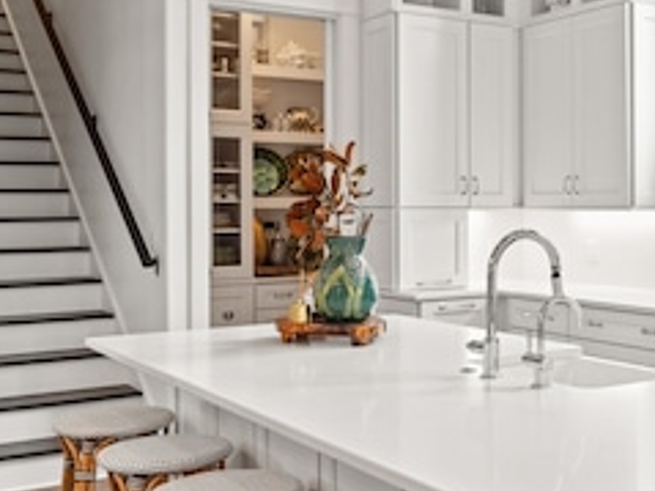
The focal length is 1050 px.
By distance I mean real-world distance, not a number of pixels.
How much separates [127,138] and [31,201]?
53.2 inches

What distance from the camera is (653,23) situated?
505 cm

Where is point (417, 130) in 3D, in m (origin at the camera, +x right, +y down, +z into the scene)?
(0.49, -0.61, 5.62)

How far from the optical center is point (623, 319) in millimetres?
4676

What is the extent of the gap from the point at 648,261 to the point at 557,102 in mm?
982

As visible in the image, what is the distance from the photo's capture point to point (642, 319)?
14.9 feet

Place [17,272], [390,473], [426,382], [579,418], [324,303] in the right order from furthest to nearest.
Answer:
[17,272] → [324,303] → [426,382] → [579,418] → [390,473]

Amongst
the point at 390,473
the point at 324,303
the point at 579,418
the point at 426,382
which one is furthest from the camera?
the point at 324,303

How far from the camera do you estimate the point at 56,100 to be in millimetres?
7894

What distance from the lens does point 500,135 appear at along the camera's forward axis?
19.1ft

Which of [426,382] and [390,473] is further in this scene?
[426,382]

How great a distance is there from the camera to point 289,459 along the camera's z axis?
3.07 metres

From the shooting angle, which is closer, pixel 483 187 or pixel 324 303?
pixel 324 303

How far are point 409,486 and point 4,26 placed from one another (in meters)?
7.93

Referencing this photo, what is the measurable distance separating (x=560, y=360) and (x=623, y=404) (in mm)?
672

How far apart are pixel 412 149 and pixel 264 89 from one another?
9.40 feet

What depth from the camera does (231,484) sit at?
2715 mm

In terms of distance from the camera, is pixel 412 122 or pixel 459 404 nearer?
pixel 459 404

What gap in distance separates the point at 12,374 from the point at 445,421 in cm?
401

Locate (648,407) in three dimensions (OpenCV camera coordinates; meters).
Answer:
(0.71, 0.36, 2.27)

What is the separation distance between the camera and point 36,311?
21.3ft

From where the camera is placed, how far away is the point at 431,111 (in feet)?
18.5

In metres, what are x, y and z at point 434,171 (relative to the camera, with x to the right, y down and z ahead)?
(0.58, -0.40, 5.66)
